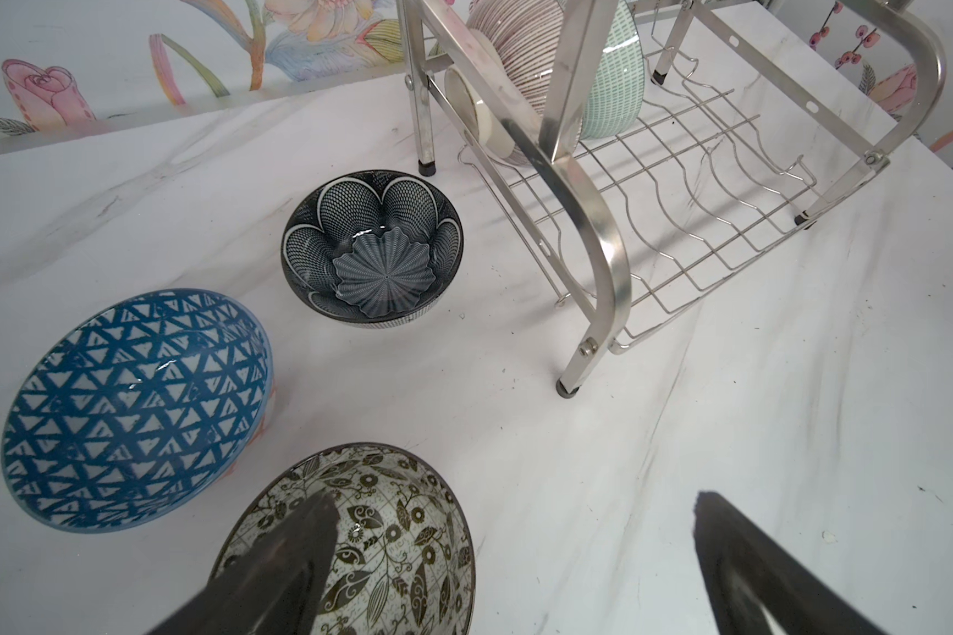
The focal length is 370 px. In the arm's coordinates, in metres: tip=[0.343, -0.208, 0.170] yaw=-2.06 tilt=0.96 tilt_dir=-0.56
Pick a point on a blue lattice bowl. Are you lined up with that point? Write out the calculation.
Blue lattice bowl: at (138, 409)
Going straight down, the gripper lands at: (486, 517)
Error right in the image ≈ -0.213 m
Error up in the image ≈ 0.056 m
Image right, in the arm's axes = (cos(yaw), sin(yaw)) = (cos(-2.06), sin(-2.06)) = (-0.470, -0.883)
Image up, in the arm's axes = (-sin(yaw), cos(yaw)) = (0.883, -0.470)
Move = error right · image right + error up · image up = -0.213 · (-0.470, -0.883) + 0.056 · (0.883, -0.470) = (0.150, 0.162) m
Target = tip + move = (0.343, -0.208) + (0.150, 0.162) = (0.493, -0.046) m
Distance to move = √(0.150² + 0.162²) = 0.221 m
Lined up (within 0.02 m)? 0.221 ≥ 0.02, so no
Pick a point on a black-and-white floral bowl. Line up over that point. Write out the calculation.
Black-and-white floral bowl: at (398, 587)
Going straight down, the gripper lands at: (486, 517)
Error right in the image ≈ -0.049 m
Error up in the image ≈ -0.032 m
Image right, in the arm's axes = (cos(yaw), sin(yaw)) = (cos(-2.06), sin(-2.06)) = (-0.470, -0.883)
Image up, in the arm's axes = (-sin(yaw), cos(yaw)) = (0.883, -0.470)
Move = error right · image right + error up · image up = -0.049 · (-0.470, -0.883) + (-0.032) · (0.883, -0.470) = (-0.005, 0.058) m
Target = tip + move = (0.343, -0.208) + (-0.005, 0.058) = (0.338, -0.150) m
Distance to move = √((-0.005)² + 0.058²) = 0.058 m
Lined up to begin with (within 0.02 m)? 0.058 ≥ 0.02, so no
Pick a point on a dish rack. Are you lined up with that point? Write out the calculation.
Dish rack: at (695, 233)
Going straight down, the gripper lands at: (486, 517)
Error right in the image ≈ 0.195 m
Error up in the image ≈ 0.226 m
Image right, in the arm's axes = (cos(yaw), sin(yaw)) = (cos(-2.06), sin(-2.06)) = (-0.470, -0.883)
Image up, in the arm's axes = (-sin(yaw), cos(yaw)) = (0.883, -0.470)
Move = error right · image right + error up · image up = 0.195 · (-0.470, -0.883) + 0.226 · (0.883, -0.470) = (0.108, -0.278) m
Target = tip + move = (0.343, -0.208) + (0.108, -0.278) = (0.451, -0.486) m
Distance to move = √(0.108² + (-0.278)²) = 0.298 m
Lined up (within 0.02 m)? 0.298 ≥ 0.02, so no
